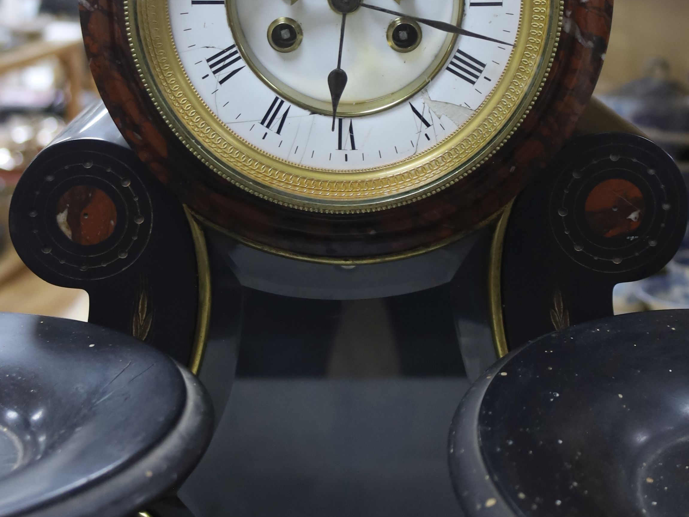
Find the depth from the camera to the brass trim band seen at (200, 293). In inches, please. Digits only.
21.4
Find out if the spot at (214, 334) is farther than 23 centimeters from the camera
Yes.
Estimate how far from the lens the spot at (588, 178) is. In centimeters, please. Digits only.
53.3
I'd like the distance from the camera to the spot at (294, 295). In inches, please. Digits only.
21.4
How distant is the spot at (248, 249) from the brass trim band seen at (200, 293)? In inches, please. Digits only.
1.1
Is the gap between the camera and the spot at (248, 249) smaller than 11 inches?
No.
